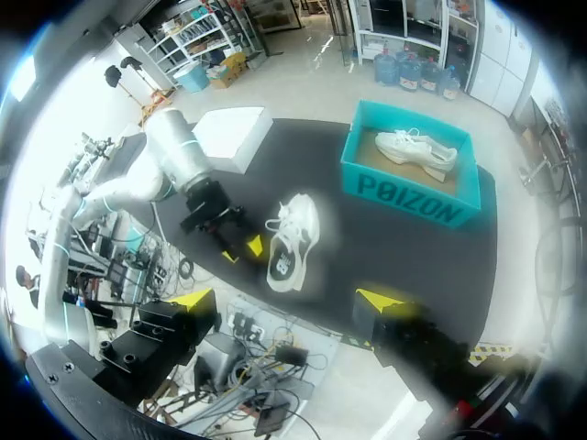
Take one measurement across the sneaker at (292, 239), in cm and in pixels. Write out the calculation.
True span ≈ 25.6 cm
Opposite edges: (291, 200), (294, 289)
Apparent span = √((294 − 291)² + (289 − 200)²) = 89 px
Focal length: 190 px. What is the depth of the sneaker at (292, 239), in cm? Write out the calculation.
Distance from the camera = focal length × true span / apparent span = 190 × 25.6 / 89 = 54.7 cm
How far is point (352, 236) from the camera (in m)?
0.538
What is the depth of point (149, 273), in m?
1.645
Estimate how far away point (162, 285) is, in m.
1.586
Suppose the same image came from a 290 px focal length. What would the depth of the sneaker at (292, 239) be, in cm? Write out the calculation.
Distance from the camera = focal length × true span / apparent span = 290 × 25.6 / 89 = 83.4 cm
